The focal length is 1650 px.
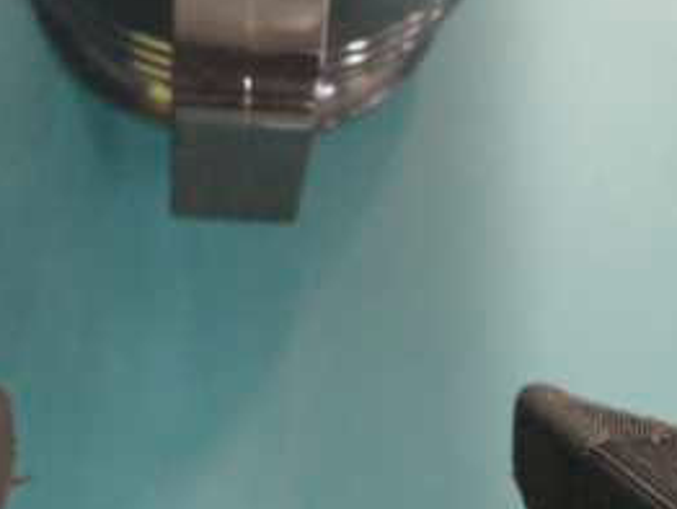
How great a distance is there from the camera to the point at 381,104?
235 mm

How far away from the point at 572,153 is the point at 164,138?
58 mm

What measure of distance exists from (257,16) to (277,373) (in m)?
0.066

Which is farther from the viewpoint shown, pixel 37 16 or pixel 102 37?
pixel 37 16

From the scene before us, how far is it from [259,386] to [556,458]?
75 millimetres

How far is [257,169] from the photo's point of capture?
0.594 ft

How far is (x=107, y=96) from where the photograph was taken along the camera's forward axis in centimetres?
22.8

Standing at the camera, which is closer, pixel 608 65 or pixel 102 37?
pixel 102 37

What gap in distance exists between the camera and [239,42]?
0.168 meters

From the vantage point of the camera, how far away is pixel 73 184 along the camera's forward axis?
227mm

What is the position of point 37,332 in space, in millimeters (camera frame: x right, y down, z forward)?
(-40, 10, 219)

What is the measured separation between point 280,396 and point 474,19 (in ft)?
0.212

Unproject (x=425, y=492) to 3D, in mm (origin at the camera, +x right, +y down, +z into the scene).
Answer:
(11, 31, 217)

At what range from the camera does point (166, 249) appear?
0.738 ft

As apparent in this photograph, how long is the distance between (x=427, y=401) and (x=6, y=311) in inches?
2.28

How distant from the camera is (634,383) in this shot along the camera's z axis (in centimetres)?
22.6

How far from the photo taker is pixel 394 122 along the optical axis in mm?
236

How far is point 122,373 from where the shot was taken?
218 millimetres

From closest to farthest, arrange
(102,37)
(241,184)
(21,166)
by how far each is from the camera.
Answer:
(241,184) → (102,37) → (21,166)

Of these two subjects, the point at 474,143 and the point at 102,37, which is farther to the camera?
the point at 474,143

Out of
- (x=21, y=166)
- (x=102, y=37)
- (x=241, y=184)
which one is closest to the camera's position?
(x=241, y=184)

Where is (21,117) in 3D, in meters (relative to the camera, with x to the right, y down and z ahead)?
(-0.044, -0.019, 0.230)

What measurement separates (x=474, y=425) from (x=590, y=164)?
0.043 metres
